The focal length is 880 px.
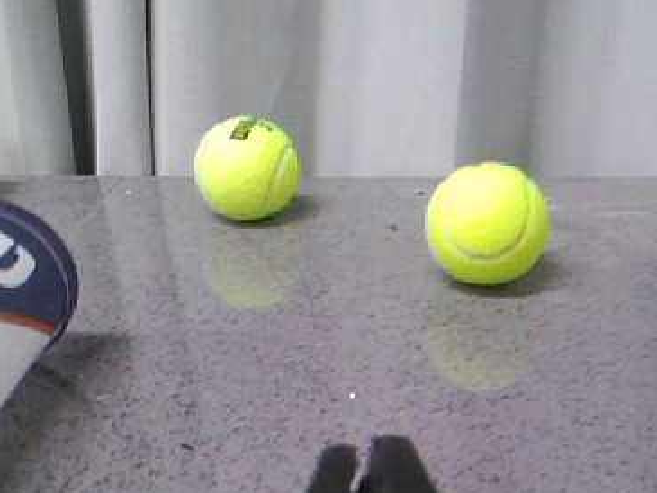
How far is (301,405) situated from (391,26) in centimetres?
34.9

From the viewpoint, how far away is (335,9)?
0.636 m

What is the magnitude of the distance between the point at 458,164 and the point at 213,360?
318mm

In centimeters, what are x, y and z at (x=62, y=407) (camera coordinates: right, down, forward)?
(-11.2, 6.8, 37.7)

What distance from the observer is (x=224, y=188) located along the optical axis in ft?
1.833

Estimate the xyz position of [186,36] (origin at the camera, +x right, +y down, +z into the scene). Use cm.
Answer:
(-10.0, -14.8, 63.6)

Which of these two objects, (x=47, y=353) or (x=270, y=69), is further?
(x=270, y=69)

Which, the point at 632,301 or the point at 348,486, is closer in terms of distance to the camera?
the point at 348,486

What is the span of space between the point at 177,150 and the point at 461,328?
1.047ft

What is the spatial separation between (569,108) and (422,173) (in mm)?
121

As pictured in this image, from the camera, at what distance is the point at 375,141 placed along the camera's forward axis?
67.0 centimetres

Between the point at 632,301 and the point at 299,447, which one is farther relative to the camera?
the point at 632,301

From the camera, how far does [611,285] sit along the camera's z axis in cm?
48.4

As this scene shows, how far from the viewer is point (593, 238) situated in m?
0.552

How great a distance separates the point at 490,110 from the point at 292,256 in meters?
0.225

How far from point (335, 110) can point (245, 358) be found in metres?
0.299

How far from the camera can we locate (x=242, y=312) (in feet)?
1.505

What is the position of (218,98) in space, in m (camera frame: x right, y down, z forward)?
(-0.081, -0.109, 0.660)

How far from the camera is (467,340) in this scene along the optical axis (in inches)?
16.74

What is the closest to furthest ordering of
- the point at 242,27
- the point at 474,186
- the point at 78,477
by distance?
the point at 78,477, the point at 474,186, the point at 242,27

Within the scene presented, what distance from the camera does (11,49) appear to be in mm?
654

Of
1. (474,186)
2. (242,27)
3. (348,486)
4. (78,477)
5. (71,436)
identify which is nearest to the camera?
(348,486)

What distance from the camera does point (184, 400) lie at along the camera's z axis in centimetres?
38.0
